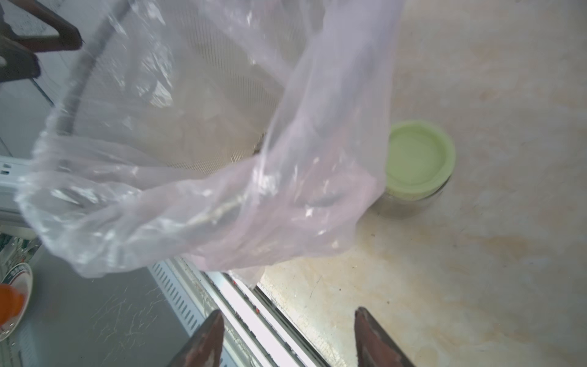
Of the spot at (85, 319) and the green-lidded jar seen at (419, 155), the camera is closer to the green-lidded jar seen at (419, 155).
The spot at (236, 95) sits 25.6 cm from the camera.
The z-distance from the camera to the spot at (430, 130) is 20.5 cm.
